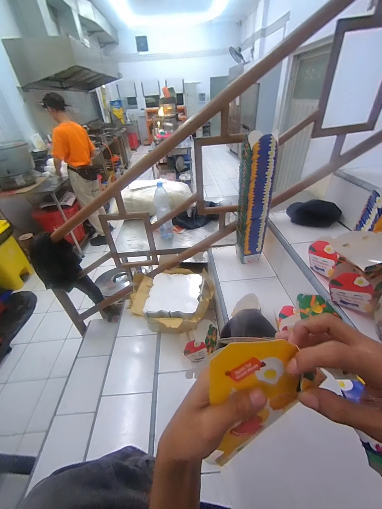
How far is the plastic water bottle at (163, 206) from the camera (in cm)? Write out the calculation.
Opposite edges: (158, 181), (167, 239)
Physical size ~ 34.6 cm
Size in the image = sqrt((167 - 158)**2 + (239 - 181)**2) = 59 px
Focal length ~ 210 px
Depth = focal length * physical size / size in the image = 210 * 34.6 / 59 = 123.2 cm
